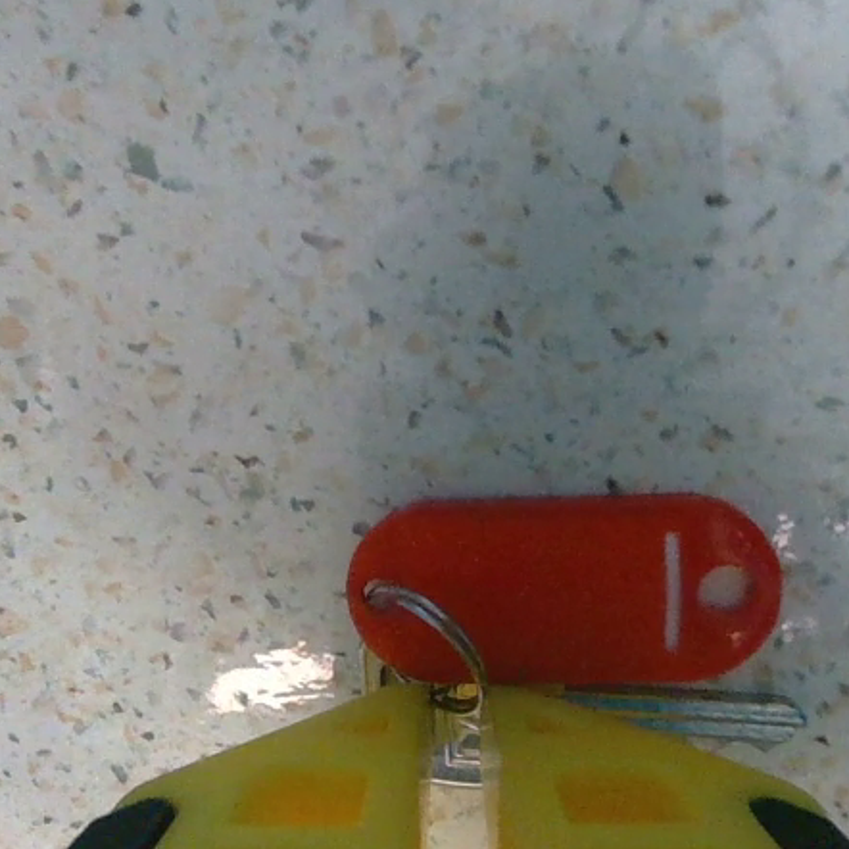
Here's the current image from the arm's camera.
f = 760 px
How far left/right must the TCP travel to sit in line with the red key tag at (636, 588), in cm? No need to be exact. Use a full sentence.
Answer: The off-center distance of the red key tag at (636, 588) from the gripper centerline is 2 cm right.
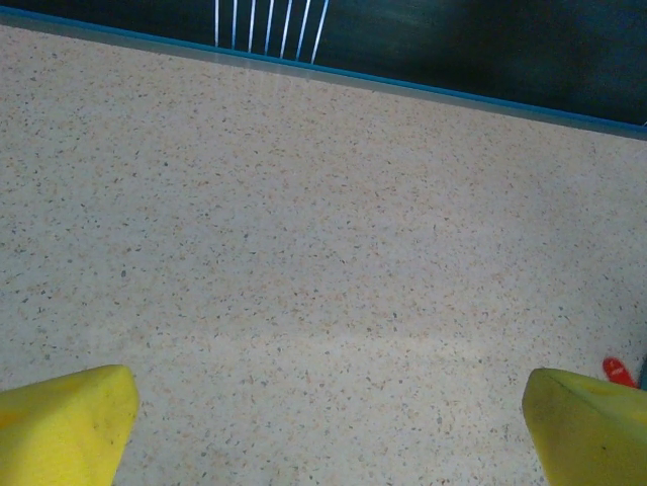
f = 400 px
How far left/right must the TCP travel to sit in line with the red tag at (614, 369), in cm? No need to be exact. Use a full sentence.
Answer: The off-center distance of the red tag at (614, 369) from the gripper centerline is 25 cm right.
